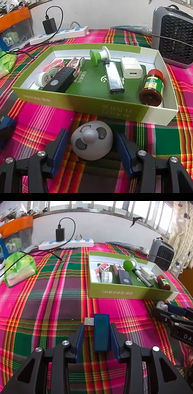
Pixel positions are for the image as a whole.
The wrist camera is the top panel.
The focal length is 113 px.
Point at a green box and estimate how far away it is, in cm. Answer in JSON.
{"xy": [84, 106], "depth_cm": 13.5}
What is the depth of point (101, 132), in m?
0.107
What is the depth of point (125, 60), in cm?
18.0
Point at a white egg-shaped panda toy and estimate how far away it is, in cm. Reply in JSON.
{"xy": [92, 142], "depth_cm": 10.2}
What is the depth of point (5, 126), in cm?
12.3
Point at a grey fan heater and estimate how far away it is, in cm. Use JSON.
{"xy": [175, 36], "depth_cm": 14.5}
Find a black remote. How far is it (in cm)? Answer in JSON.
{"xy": [59, 80], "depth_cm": 16.1}
